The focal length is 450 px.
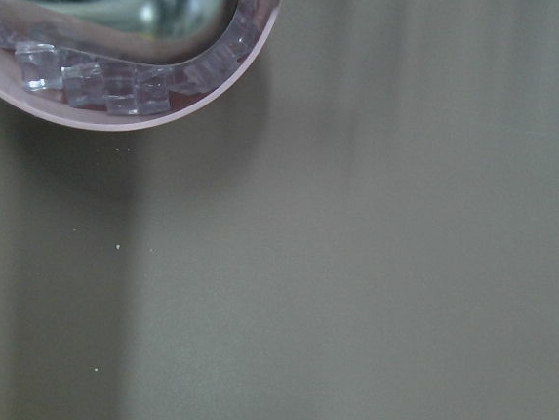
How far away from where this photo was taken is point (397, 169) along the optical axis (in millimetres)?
372

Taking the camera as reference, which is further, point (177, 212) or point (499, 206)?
point (499, 206)

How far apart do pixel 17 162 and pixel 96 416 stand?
20.8 cm

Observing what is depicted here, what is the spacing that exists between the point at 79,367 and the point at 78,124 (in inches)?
8.10

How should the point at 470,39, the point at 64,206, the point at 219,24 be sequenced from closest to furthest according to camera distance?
the point at 219,24
the point at 64,206
the point at 470,39

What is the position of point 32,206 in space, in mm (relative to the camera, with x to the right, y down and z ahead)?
(-188, -3, 342)

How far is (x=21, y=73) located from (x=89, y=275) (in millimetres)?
154

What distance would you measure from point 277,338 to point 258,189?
124 mm

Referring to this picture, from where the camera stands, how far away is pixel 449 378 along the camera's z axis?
38.8 cm

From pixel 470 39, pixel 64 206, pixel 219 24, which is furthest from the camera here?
pixel 470 39

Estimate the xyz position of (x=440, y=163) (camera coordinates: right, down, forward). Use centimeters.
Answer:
(13.3, -3.8, 37.5)

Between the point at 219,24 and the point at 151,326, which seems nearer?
the point at 219,24

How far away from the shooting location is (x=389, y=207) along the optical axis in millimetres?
373

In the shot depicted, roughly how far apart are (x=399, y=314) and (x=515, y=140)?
176 millimetres

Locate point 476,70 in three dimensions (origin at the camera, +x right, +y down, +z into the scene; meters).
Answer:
(0.162, -0.115, 0.374)

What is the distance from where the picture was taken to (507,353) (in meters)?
0.393

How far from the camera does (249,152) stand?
14.08 inches

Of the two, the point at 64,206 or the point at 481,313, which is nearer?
the point at 64,206

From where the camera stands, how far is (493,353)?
1.283 ft

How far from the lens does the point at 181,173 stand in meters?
0.353

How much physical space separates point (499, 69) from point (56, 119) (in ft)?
1.108

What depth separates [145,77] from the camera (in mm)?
295

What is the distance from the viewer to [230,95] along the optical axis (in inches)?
13.95
